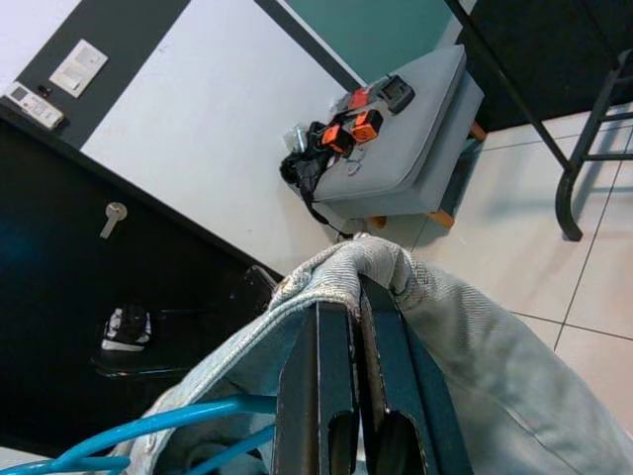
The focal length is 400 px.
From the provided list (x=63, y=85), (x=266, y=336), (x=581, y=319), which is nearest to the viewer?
(x=266, y=336)

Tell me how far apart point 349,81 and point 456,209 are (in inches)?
25.18

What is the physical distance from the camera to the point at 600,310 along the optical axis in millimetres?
816

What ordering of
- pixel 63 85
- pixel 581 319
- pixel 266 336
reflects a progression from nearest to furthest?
pixel 266 336 → pixel 581 319 → pixel 63 85

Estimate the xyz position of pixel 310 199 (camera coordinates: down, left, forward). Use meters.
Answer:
(-0.106, 0.019, 1.314)

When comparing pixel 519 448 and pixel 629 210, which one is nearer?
pixel 519 448

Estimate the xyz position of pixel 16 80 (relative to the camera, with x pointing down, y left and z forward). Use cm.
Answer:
(-40.2, 79.8, 106.9)

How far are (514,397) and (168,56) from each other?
134.3 cm

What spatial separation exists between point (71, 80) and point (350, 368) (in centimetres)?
133.4

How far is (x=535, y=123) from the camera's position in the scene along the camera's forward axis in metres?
0.792

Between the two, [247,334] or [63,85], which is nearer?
[247,334]

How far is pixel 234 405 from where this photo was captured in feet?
0.351

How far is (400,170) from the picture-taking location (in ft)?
3.339

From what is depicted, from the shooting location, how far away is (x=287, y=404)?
7.1 cm

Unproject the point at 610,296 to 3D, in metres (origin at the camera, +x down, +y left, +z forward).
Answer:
(0.133, -0.604, 0.815)

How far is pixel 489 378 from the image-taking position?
0.414 ft

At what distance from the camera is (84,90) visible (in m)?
1.137

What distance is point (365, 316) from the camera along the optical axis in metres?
0.089

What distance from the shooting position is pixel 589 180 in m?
0.960

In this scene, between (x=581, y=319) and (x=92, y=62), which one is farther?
(x=92, y=62)

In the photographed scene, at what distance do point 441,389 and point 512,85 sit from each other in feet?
2.644

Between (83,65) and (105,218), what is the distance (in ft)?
1.424

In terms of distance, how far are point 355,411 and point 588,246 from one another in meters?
1.018
